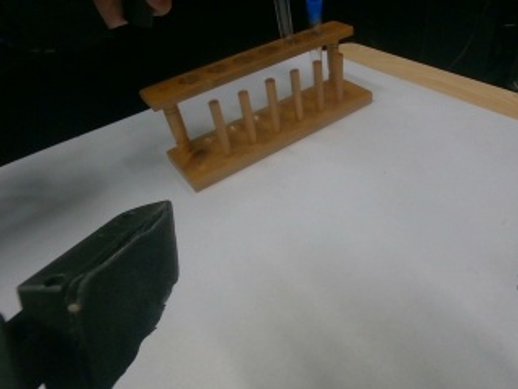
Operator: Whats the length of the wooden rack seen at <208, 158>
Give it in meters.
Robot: About 0.201 meters.
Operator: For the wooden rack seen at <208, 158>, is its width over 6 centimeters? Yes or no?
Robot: Yes.
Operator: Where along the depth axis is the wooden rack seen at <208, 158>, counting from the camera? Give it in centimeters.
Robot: About 35.5 centimeters.
